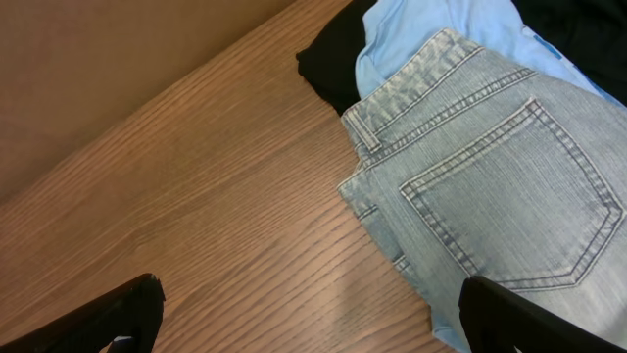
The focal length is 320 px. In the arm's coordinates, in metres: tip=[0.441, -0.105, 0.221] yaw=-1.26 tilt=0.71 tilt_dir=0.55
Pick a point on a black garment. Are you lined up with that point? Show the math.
Black garment: at (328, 64)
Spot straight below the gripper: (358, 269)
Gap right in the image ≈ -0.023 m
Gap up in the image ≈ 0.211 m
Image right, in the arm's axes = (cos(yaw), sin(yaw)) = (cos(-1.26), sin(-1.26)) = (0.306, -0.952)
Image up, in the arm's axes = (-sin(yaw), cos(yaw)) = (0.952, 0.306)
Move = gap right · image right + gap up · image up = -0.023 · (0.306, -0.952) + 0.211 · (0.952, 0.306) = (0.194, 0.086) m
Goal = tip + move = (0.441, -0.105) + (0.194, 0.086) = (0.635, -0.019) m
Length of the move = √(0.194² + 0.086²) = 0.212 m
Lined up (within 0.02 m)? 0.212 ≥ 0.02, so no
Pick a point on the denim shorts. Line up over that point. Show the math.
Denim shorts: at (490, 196)
Spot straight below the gripper: (358, 269)
Gap right in the image ≈ 0.110 m
Gap up in the image ≈ 0.058 m
Image right, in the arm's axes = (cos(yaw), sin(yaw)) = (cos(-1.26), sin(-1.26)) = (0.306, -0.952)
Image up, in the arm's axes = (-sin(yaw), cos(yaw)) = (0.952, 0.306)
Move = gap right · image right + gap up · image up = 0.110 · (0.306, -0.952) + 0.058 · (0.952, 0.306) = (0.089, -0.087) m
Goal = tip + move = (0.441, -0.105) + (0.089, -0.087) = (0.530, -0.192) m
Length of the move = √(0.089² + (-0.087)²) = 0.124 m
Lined up before the move (within 0.02 m)? 0.124 ≥ 0.02, so no
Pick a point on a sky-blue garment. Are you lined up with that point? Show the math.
Sky-blue garment: at (411, 28)
Spot straight below the gripper: (358, 269)
Gap right in the image ≈ 0.063 m
Gap up in the image ≈ 0.228 m
Image right, in the arm's axes = (cos(yaw), sin(yaw)) = (cos(-1.26), sin(-1.26)) = (0.306, -0.952)
Image up, in the arm's axes = (-sin(yaw), cos(yaw)) = (0.952, 0.306)
Move = gap right · image right + gap up · image up = 0.063 · (0.306, -0.952) + 0.228 · (0.952, 0.306) = (0.236, 0.010) m
Goal = tip + move = (0.441, -0.105) + (0.236, 0.010) = (0.677, -0.095) m
Length of the move = √(0.236² + 0.010²) = 0.236 m
Lined up (within 0.02 m)? 0.236 ≥ 0.02, so no
